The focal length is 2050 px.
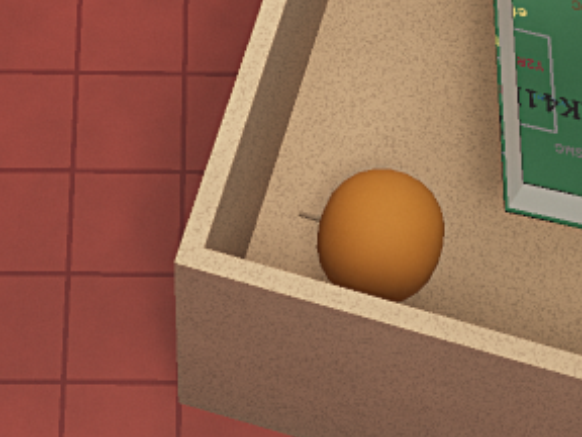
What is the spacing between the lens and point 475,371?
31.01 inches

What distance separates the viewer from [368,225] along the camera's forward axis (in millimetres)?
902

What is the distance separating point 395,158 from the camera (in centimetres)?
98.0

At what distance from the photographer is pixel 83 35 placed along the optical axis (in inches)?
39.47

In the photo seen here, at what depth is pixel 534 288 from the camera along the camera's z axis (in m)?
0.957

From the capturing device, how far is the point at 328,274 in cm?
92.2

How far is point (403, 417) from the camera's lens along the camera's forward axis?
861mm

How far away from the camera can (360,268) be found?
2.970ft
